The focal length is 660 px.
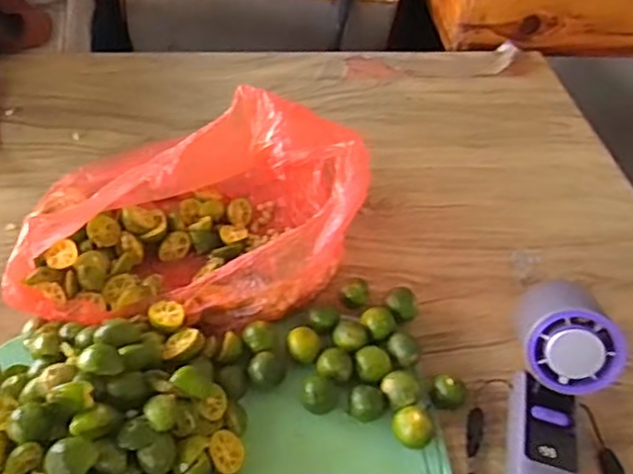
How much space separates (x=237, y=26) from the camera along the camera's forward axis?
3.048 feet

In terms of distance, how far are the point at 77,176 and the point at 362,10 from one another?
55.4 centimetres

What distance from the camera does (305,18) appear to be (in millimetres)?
923

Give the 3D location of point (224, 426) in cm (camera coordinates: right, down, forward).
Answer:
(-6.1, 12.3, 43.0)

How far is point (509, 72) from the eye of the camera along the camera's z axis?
0.776 metres

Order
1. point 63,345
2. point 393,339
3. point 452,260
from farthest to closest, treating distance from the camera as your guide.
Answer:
point 452,260 > point 393,339 > point 63,345

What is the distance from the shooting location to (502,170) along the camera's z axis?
26.63 inches

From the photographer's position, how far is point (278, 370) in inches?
18.23

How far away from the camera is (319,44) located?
0.940 metres

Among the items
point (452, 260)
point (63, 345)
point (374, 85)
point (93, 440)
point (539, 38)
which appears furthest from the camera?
point (539, 38)

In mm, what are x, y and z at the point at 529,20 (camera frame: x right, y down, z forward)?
(258, -267, 831)

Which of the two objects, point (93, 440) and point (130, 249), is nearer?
point (93, 440)

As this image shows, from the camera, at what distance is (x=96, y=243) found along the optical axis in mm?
511

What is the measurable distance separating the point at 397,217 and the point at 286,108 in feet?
0.555

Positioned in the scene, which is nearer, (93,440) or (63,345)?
(93,440)

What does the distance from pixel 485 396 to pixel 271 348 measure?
153 millimetres

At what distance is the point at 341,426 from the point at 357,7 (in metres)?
0.677

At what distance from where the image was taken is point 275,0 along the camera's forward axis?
0.909 meters

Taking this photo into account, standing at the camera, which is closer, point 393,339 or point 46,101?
point 393,339

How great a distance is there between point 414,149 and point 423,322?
22.6 centimetres

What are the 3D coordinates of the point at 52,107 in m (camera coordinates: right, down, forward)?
(-0.272, -0.134, 0.652)

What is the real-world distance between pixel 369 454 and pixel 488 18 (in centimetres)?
57.4

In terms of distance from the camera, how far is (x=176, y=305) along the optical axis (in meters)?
0.473
